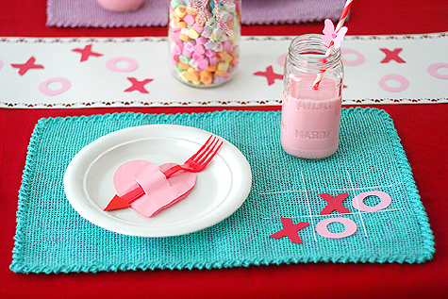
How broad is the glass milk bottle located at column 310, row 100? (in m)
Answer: Best guess: 0.07 metres.
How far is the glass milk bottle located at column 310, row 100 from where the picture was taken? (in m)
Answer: 0.96 metres or so.
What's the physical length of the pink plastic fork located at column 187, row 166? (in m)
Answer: close to 0.17 metres
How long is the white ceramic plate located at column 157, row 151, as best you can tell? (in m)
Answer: Probably 0.22 metres.
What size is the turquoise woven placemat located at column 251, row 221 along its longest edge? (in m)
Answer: I'd say 0.47 metres.
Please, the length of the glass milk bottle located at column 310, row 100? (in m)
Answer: I make the glass milk bottle located at column 310, row 100 about 0.15 metres.
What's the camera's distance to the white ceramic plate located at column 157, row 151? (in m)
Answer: About 1.00 metres from the camera.
